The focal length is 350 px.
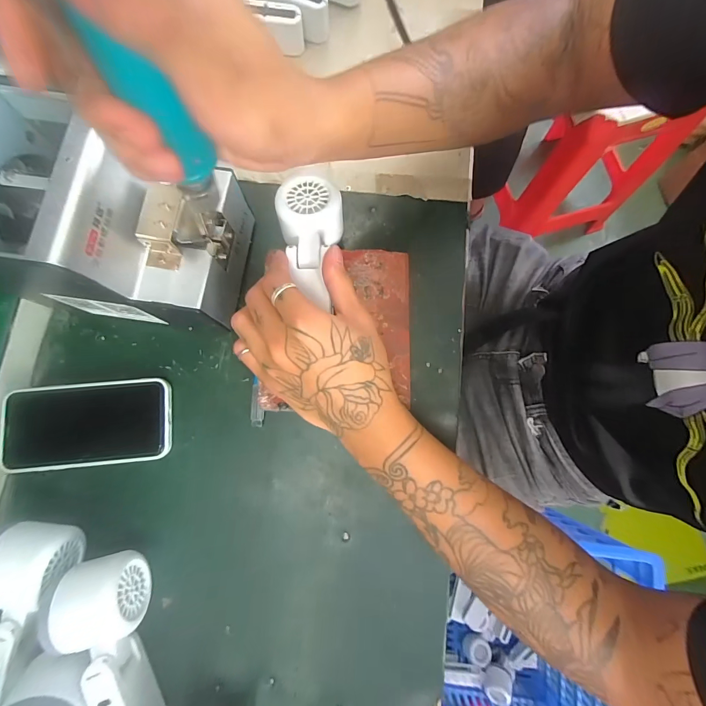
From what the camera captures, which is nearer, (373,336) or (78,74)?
(78,74)

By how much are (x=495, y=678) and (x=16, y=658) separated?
996mm

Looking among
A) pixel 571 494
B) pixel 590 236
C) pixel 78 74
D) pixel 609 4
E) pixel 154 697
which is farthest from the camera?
pixel 590 236

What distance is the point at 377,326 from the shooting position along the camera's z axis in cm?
30.9

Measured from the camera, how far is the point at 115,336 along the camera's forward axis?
348 millimetres

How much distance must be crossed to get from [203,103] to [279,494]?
30.2cm

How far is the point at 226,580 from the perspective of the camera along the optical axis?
0.322 meters

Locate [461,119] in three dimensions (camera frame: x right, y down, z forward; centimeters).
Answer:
(8.0, -17.2, 25.3)

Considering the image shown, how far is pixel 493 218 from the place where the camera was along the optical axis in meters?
1.036

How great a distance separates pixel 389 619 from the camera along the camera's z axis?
311 mm

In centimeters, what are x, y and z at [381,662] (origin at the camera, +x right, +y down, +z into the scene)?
(2.4, 25.5, 30.0)

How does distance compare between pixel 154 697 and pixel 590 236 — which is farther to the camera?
pixel 590 236

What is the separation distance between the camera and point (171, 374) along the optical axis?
0.343 metres

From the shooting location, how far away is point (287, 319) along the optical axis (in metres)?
0.233

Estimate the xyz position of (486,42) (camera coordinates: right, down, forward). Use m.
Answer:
(0.092, -0.214, 0.236)

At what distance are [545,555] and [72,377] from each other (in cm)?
42.7

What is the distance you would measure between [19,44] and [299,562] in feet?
1.202

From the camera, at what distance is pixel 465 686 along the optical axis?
2.926ft

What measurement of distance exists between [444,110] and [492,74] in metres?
0.043

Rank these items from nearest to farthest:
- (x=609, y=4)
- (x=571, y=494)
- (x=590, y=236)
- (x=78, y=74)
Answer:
(x=78, y=74) < (x=609, y=4) < (x=571, y=494) < (x=590, y=236)

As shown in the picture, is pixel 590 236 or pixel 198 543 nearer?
pixel 198 543

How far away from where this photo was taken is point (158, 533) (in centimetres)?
32.4
